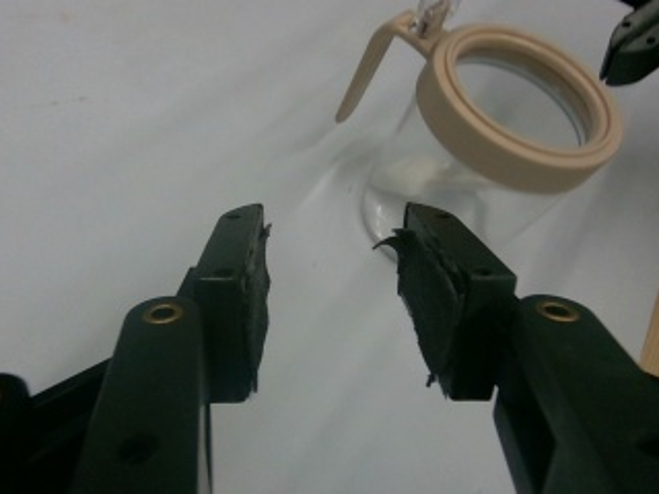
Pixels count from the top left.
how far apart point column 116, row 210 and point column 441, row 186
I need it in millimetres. 149
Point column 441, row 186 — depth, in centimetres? 18.8
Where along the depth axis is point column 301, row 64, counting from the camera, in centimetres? 29.6
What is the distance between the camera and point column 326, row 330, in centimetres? 20.6
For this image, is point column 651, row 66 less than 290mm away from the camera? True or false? true
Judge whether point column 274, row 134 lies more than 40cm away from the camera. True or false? false
